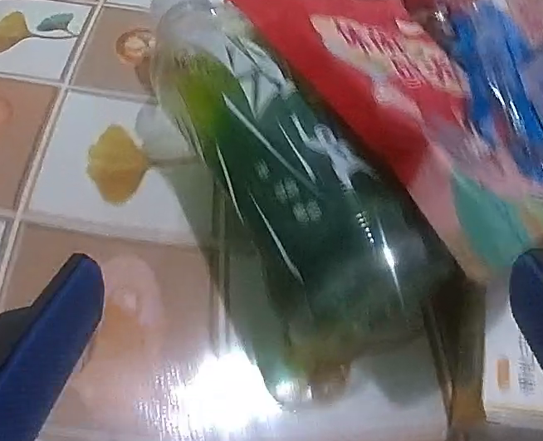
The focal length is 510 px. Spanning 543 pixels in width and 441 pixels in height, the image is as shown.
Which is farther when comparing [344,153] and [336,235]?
[344,153]

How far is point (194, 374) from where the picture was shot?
0.204 meters

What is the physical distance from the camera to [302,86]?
0.734ft

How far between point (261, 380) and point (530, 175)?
0.505 feet

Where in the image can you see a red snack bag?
[397, 86]

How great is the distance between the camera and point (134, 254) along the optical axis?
231mm

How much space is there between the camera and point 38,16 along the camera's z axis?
317mm

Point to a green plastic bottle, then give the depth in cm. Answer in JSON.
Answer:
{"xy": [305, 203], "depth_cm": 18.8}

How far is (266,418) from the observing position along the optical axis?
0.649 ft

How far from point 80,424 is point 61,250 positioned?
8.1 centimetres

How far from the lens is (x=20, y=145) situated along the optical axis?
0.250m

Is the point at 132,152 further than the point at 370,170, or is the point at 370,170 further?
the point at 132,152

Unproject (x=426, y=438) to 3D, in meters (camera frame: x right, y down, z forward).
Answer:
(0.064, 0.097, 0.200)

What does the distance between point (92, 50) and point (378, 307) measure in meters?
0.246

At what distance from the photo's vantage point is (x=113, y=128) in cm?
27.3

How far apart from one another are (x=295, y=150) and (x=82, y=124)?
13.7 centimetres

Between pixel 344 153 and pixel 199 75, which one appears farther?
pixel 199 75

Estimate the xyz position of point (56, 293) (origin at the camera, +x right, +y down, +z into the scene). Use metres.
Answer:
(-0.044, 0.016, 0.098)

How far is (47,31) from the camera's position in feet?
1.016
